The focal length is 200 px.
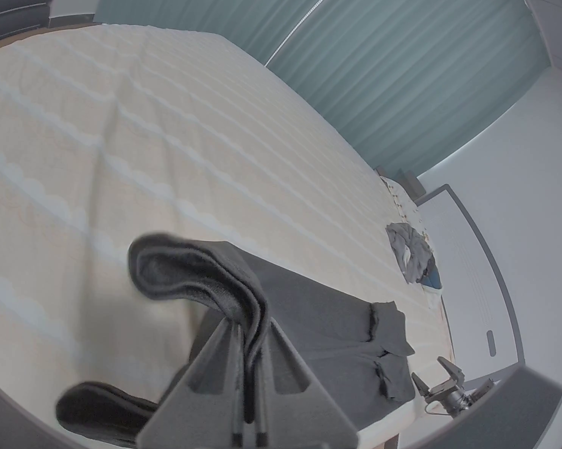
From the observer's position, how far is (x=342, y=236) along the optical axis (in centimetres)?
41.1

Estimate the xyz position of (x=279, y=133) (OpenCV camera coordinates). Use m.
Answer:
(0.002, -0.223, 0.458)

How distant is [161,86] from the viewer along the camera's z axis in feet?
0.779

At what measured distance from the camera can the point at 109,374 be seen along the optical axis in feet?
0.251

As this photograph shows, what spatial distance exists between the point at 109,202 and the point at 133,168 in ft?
0.147

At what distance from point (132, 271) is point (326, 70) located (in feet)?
5.335

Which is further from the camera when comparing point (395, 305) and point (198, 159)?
point (395, 305)

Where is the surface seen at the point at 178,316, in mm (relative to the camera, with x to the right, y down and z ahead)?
(-77, 73, 131)

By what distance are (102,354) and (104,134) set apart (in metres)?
0.200

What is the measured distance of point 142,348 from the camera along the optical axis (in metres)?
0.101

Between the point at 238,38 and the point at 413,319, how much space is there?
1808mm

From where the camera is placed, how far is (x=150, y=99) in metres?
0.207

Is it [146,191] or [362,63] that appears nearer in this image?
[146,191]

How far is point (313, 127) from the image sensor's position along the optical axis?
0.758m

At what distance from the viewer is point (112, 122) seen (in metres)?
0.149

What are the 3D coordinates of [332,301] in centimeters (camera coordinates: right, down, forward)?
(7.6, 11.0, 27.5)

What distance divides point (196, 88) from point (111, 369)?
43.3cm

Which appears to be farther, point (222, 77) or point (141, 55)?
point (222, 77)

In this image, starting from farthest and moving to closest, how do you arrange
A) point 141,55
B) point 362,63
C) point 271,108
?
point 362,63, point 271,108, point 141,55

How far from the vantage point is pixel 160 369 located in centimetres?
10.2

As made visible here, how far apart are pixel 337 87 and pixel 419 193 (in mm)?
1143

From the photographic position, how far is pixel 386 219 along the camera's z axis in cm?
83.7

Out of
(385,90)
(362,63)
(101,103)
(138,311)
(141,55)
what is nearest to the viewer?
(138,311)
